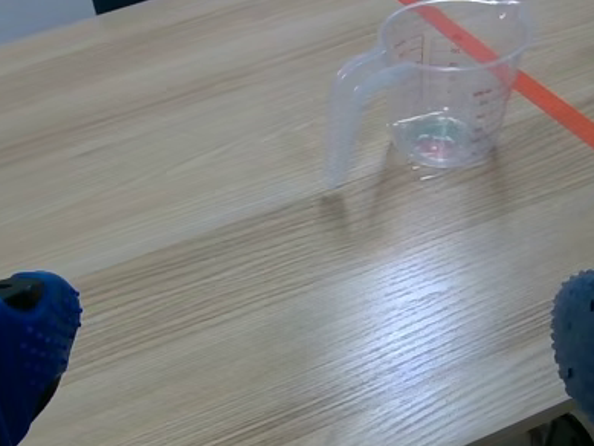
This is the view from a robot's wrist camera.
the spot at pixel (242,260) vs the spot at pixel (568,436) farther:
spot at pixel (568,436)
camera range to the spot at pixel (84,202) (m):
0.441
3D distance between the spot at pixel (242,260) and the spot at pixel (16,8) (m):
0.689
